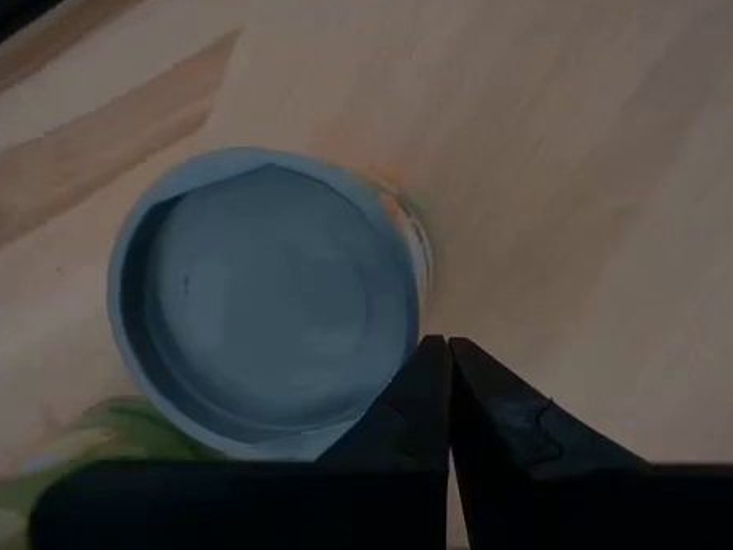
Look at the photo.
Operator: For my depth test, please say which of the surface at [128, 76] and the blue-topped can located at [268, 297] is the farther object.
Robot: the surface at [128, 76]
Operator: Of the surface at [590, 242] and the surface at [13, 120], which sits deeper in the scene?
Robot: the surface at [13, 120]
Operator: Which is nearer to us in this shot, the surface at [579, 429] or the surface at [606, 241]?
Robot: the surface at [579, 429]
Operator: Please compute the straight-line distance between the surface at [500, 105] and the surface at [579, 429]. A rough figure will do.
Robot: around 10 cm
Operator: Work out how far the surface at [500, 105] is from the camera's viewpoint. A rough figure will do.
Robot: around 14 cm
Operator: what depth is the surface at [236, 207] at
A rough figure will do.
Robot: around 10 cm
